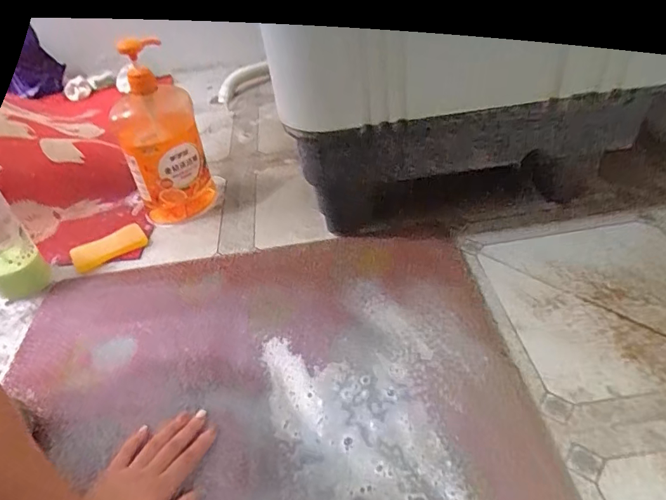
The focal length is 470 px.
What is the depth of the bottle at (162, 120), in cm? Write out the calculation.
Edge pixels: (121, 40), (194, 218)
Real span ≈ 29.4 cm
Apparent span = √((194 − 121)² + (218 − 40)²) = 192 px
Depth = focal length × real span ÷ apparent span = 470 × 29.4 ÷ 192 = 72.0 cm
